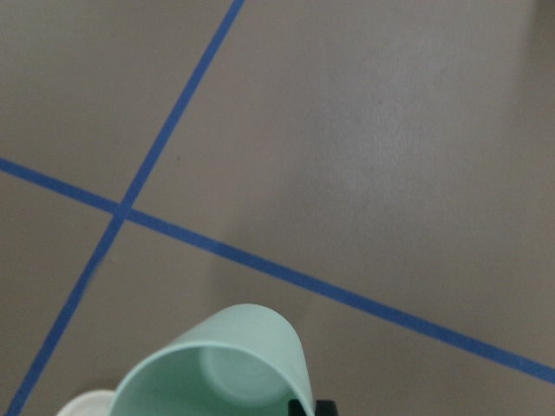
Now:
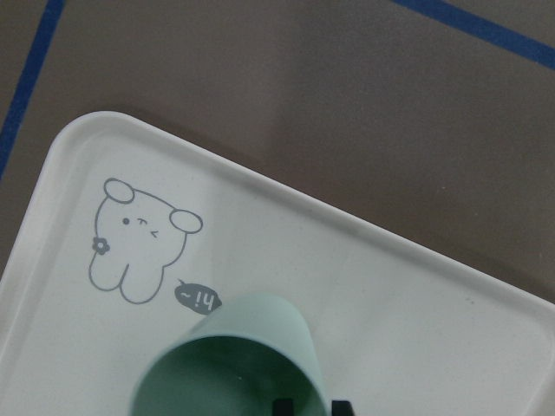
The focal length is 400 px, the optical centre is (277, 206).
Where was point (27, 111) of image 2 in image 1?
[37, 388]
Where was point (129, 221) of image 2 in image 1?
out of view
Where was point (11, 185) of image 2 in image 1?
out of view
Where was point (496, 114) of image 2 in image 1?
[414, 387]
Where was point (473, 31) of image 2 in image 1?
[387, 321]
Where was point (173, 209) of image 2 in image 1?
out of view
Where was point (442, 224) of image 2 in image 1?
out of view
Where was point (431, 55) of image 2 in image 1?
[358, 340]
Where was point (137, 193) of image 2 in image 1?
out of view
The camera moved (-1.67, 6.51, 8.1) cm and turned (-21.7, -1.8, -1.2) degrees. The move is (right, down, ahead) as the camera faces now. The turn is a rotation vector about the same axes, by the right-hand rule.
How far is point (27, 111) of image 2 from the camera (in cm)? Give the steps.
Match in image 1: (37, 388)
Lens distortion: small
Without the rotation = (37, 388) rotated by (21.7, 1.8, 1.2) degrees = (72, 219)
Disparity in y = 219 − 111 = 108 px
Pixels from centre = 219 − 206 = 13 px
Depth = (focal length × move down − pixels from centre × move ahead) ÷ disparity = (400 × 6.51 − 13 × 8.1) ÷ 108 = (2604 − 105.3) ÷ 108 = 2498.7 ÷ 108 = 23.1 cm
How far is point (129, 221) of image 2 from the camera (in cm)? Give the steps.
Match in image 1: out of view, so can't triangulate
Depth by eye ≈ 22.6 cm
